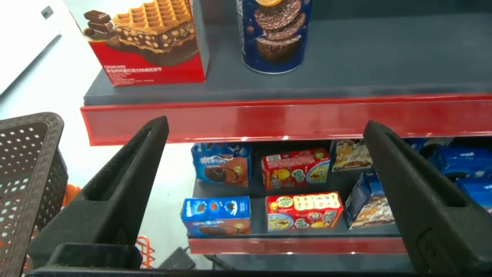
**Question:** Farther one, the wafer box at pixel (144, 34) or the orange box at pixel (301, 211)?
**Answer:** the orange box

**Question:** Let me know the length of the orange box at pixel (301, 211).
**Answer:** ~5.8 inches

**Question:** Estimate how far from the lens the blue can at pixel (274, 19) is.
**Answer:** ~8.5 inches

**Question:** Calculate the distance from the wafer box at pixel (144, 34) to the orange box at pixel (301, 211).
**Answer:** ~16.0 inches

